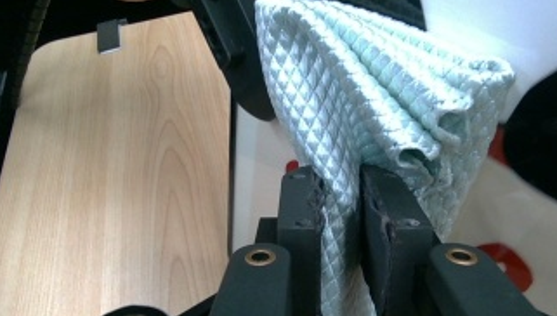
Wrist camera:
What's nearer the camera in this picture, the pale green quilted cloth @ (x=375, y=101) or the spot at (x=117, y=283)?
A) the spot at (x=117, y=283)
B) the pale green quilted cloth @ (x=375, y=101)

B

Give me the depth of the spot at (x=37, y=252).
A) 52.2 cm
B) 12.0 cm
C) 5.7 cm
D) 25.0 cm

D

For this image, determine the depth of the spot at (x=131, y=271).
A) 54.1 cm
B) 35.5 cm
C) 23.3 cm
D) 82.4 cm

C

